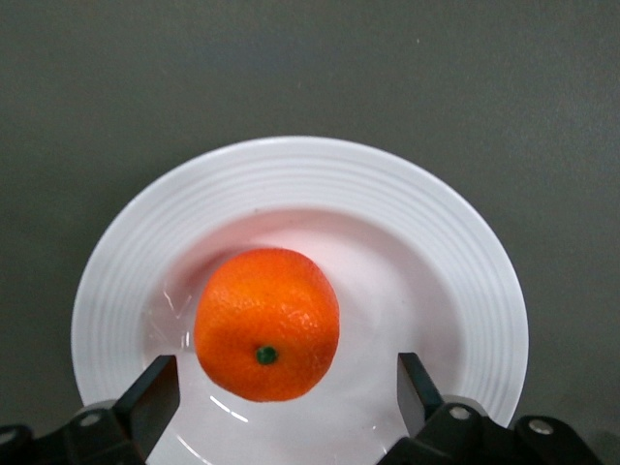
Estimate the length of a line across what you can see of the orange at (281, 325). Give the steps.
Physical size ≈ 6.0 cm
Edge pixels: (195, 325), (339, 325)
Apparent size = 339 − 195 = 144 px
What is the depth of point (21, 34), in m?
0.177
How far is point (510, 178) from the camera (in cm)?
19.3
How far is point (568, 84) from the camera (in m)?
0.182
